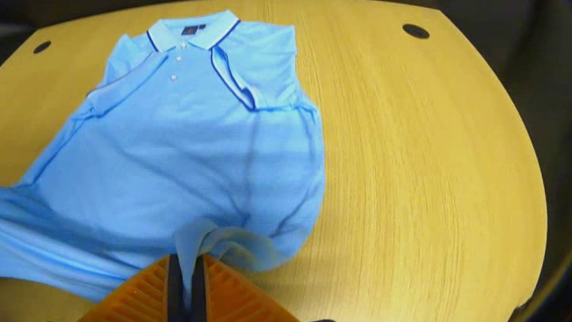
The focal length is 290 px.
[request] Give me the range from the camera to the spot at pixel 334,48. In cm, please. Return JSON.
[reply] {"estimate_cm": 42.5}
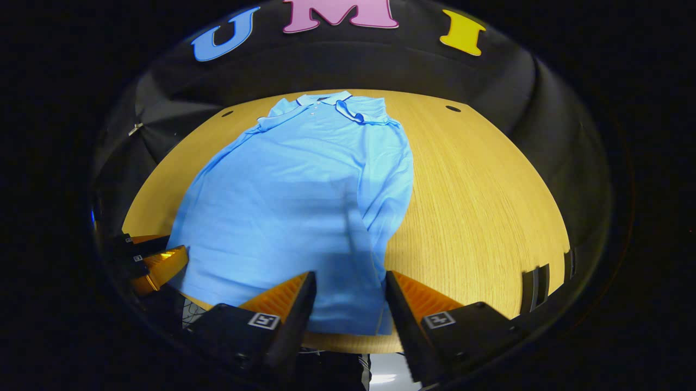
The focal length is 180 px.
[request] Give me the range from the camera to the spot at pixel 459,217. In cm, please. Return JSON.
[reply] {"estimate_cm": 17.9}
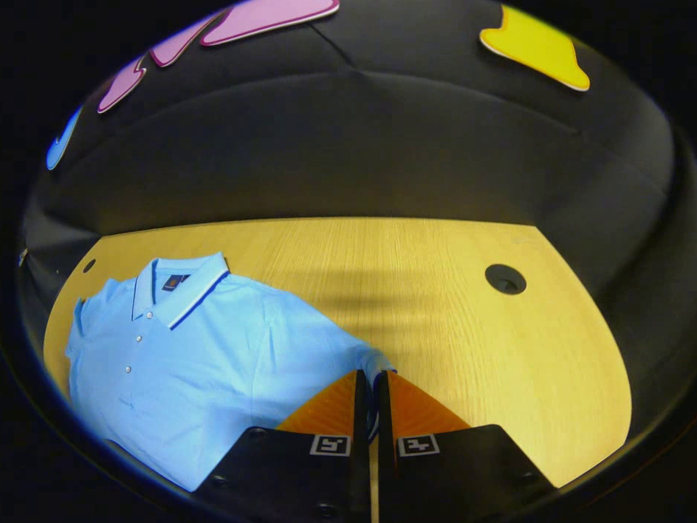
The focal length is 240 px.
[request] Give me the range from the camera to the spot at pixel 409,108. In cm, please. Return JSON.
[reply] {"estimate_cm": 20.1}
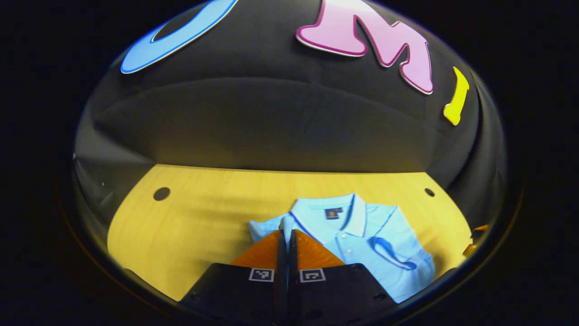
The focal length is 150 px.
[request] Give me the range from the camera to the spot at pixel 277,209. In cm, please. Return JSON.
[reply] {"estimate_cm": 27.6}
